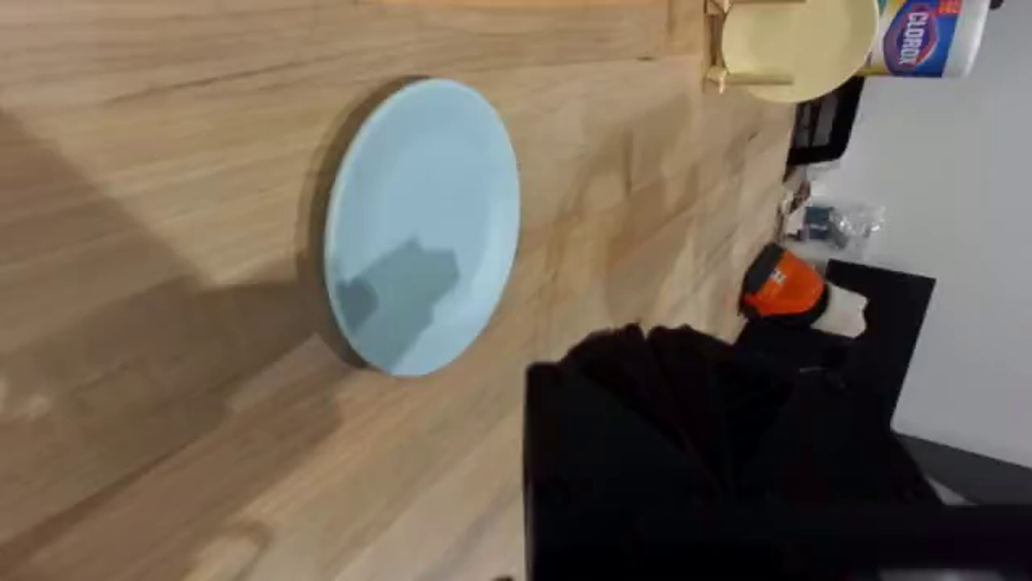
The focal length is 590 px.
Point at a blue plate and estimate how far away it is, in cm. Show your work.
Location: (423, 228)
Edge pixels: (409, 374), (426, 78)
Size in the image = √((426 - 409)² + (374 - 78)²) = 296 px
Physical size ≈ 11.2 cm
Distance from the camera = focal length · physical size / size in the image = 590 · 11.2 / 296 = 22.3 cm
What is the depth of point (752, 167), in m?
0.780
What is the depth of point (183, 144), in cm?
14.8
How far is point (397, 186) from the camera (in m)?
0.210
